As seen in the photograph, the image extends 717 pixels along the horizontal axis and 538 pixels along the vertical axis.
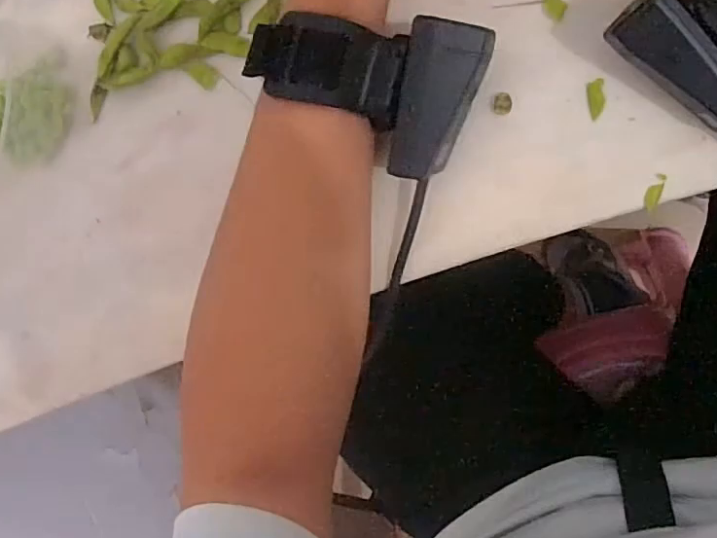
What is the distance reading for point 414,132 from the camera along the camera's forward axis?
0.24 meters

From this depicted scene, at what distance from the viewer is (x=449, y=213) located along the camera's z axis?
0.28 m

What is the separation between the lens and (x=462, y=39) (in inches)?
9.04

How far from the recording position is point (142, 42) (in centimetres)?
30.6

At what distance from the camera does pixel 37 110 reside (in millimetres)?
343

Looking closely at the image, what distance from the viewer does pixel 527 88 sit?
0.26m

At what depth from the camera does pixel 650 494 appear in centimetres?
33.0

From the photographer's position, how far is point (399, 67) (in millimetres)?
237

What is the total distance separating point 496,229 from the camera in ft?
0.91
